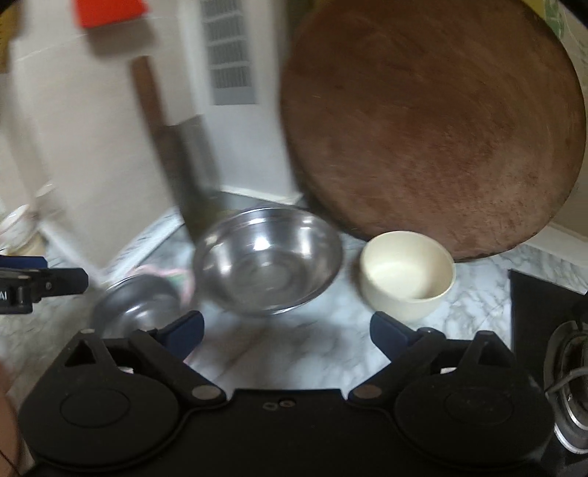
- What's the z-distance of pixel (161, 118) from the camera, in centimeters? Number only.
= 29
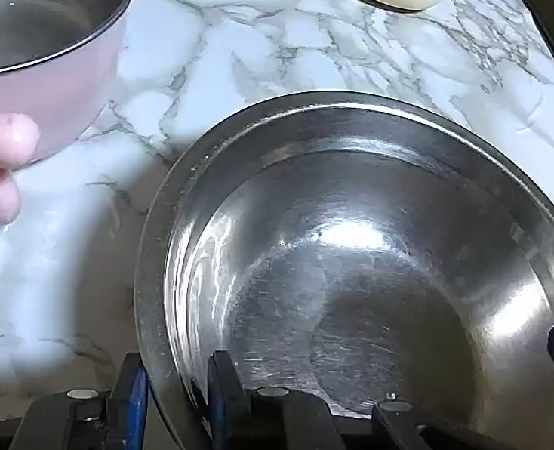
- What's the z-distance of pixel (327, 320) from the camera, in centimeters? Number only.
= 21
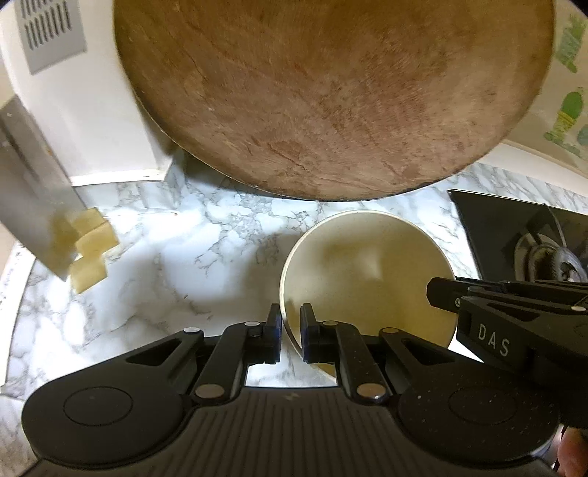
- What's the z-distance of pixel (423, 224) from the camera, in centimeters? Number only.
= 31
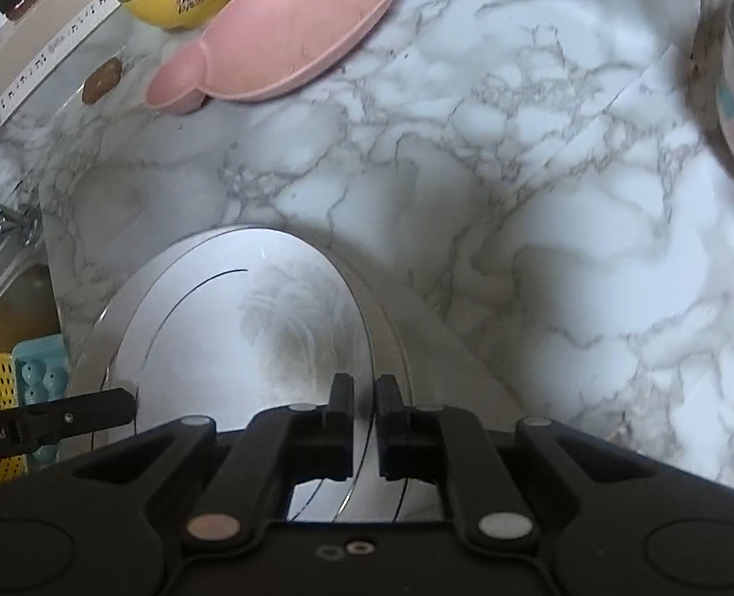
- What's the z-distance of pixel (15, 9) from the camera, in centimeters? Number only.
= 38
